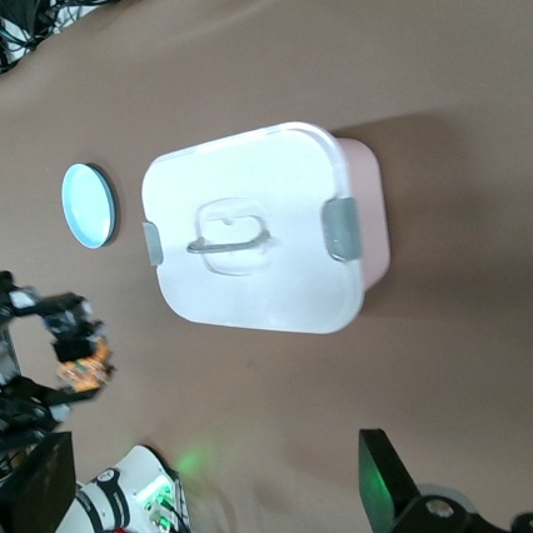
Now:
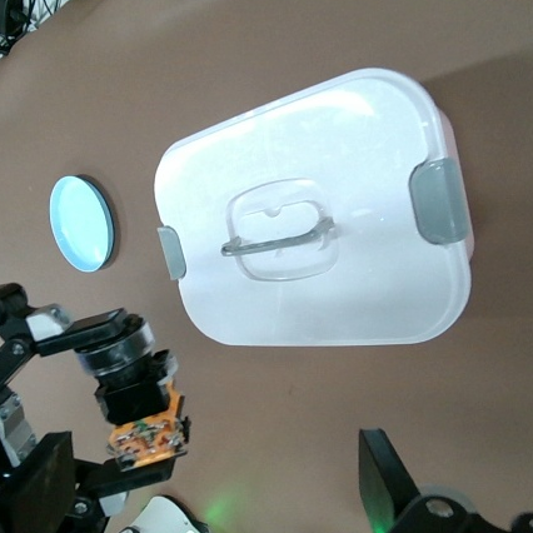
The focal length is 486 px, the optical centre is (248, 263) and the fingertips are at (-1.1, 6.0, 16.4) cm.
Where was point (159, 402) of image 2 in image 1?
[88, 351]
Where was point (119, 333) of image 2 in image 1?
[68, 307]
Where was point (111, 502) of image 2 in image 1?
[57, 409]
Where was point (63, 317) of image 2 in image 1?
[35, 295]
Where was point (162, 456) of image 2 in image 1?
[92, 386]
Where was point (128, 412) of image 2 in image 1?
[70, 356]
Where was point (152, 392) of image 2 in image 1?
[84, 344]
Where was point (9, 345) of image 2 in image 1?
out of view
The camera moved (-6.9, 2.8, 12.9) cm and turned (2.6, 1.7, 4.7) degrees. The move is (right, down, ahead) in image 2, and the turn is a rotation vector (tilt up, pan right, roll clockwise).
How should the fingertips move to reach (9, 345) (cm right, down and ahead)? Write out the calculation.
Match in image 1: out of view, so can't triangulate
Estimated depth ≈ 20.2 cm
Right of the camera = (x - centre x) · depth / focal length = (9 - 248) · 20.2 / 486 = -9.9 cm
Down from the camera = (y - centre y) · depth / focal length = (345 - 263) · 20.2 / 486 = 3.4 cm
Offset = (right, down, depth) - fingertips = (-9.9, 3.4, 20.2) - (-1.1, 6.0, 16.4) = (-8.8, -2.6, 3.8) cm
Between the fingers? no
